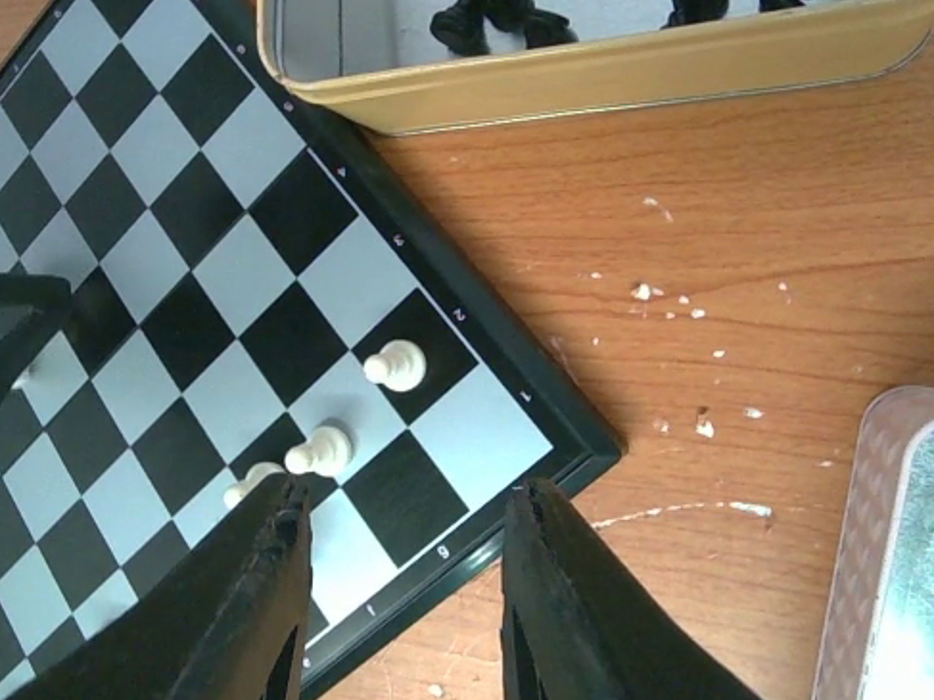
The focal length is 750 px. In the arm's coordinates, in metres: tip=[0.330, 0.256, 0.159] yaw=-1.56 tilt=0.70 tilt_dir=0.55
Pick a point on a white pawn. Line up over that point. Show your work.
White pawn: pixel (397, 367)
Where the gripper would land: (611, 404)
Error right in the picture: about -0.060 m
Error up in the picture: about 0.012 m
Picture right, in the arm's axes = (cos(yaw), sin(yaw)) = (cos(-1.56), sin(-1.56)) = (0.011, -1.000)
Picture up, in the arm's axes = (-sin(yaw), cos(yaw)) = (1.000, 0.011)
Move = error right * picture right + error up * picture up = -0.060 * (0.011, -1.000) + 0.012 * (1.000, 0.011) = (0.011, 0.060) m
New position = tip + move = (0.330, 0.256) + (0.011, 0.060) = (0.341, 0.316) m
Distance to move = sqrt(0.011^2 + 0.060^2) = 0.061 m
Lined up already (within 0.02 m)? 0.061 >= 0.02, so no
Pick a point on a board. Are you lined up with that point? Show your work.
Board: pixel (233, 236)
Where the gripper would land: (611, 404)
Error right in the picture: about -0.127 m
Error up in the picture: about 0.056 m
Picture right, in the arm's axes = (cos(yaw), sin(yaw)) = (cos(-1.56), sin(-1.56)) = (0.011, -1.000)
Picture up, in the arm's axes = (-sin(yaw), cos(yaw)) = (1.000, 0.011)
Move = error right * picture right + error up * picture up = -0.127 * (0.011, -1.000) + 0.056 * (1.000, 0.011) = (0.055, 0.128) m
New position = tip + move = (0.330, 0.256) + (0.055, 0.128) = (0.385, 0.384) m
Distance to move = sqrt(0.055^2 + 0.128^2) = 0.139 m
Lined up (within 0.02 m)? 0.139 >= 0.02, so no
